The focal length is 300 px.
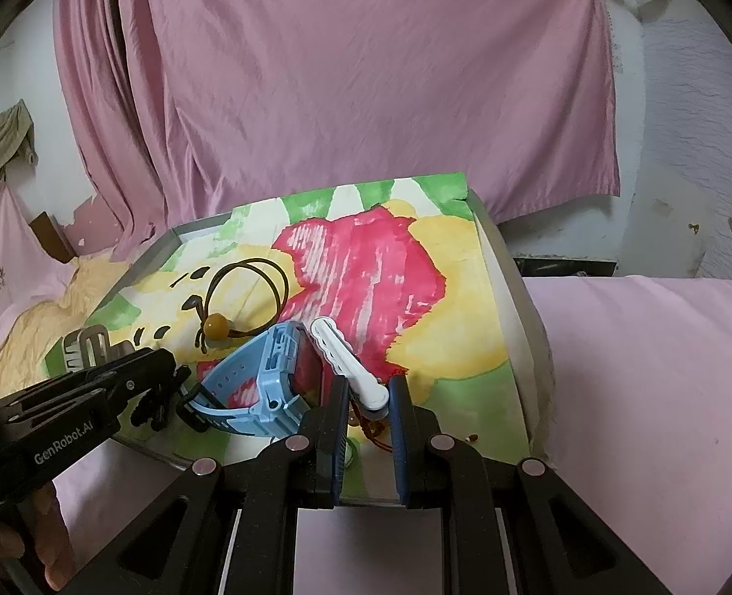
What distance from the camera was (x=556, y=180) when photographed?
30.19 inches

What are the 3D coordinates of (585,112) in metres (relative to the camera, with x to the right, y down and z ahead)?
(0.669, -0.572, 0.610)

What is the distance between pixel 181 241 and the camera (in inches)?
12.69

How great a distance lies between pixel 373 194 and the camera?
27.0 cm

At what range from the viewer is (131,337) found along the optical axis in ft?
0.70

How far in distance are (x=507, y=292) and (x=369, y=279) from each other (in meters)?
0.10

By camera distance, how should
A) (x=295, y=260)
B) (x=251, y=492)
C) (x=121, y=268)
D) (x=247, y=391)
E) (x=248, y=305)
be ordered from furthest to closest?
(x=121, y=268), (x=295, y=260), (x=248, y=305), (x=247, y=391), (x=251, y=492)

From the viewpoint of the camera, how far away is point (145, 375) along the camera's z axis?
13.0 centimetres

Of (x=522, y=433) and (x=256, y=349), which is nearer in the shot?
(x=522, y=433)

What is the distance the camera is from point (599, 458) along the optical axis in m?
0.10

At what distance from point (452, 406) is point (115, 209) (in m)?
1.91

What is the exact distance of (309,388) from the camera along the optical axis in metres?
0.13

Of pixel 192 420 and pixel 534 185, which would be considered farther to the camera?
pixel 534 185

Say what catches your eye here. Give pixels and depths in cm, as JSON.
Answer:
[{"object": "painted paper", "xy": [362, 271], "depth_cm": 23.0}, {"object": "blue watch", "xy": [268, 379], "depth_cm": 11.4}, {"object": "white ridged hair clip", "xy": [345, 364], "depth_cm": 13.3}]

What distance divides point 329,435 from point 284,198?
0.26 m

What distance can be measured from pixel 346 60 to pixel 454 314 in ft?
2.68

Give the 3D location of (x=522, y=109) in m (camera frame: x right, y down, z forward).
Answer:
(0.441, -0.534, 0.652)

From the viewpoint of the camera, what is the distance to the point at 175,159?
754 mm
